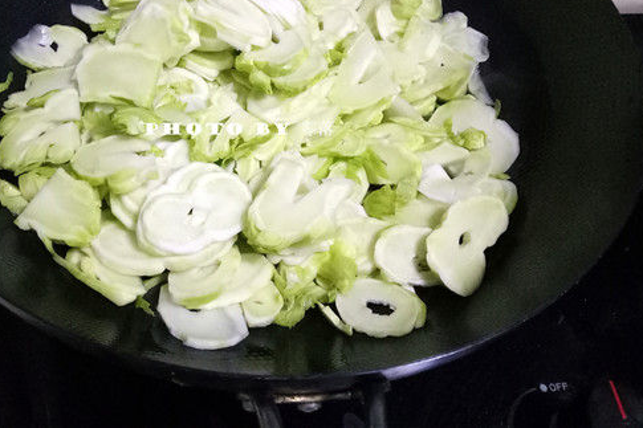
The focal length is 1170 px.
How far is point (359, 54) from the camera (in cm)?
52.3
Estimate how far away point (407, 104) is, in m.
0.527
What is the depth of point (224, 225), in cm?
47.4
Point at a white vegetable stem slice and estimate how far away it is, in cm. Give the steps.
Location: (194, 210)
Edges: (137, 235), (247, 186)
Span in pixels = sqrt((247 - 137)^2 + (235 - 186)^2) = 120 px
True span: about 4.9 cm
Depth = focal length * true span / span in pixels = 1170 * 4.9 / 120 = 47.8 cm
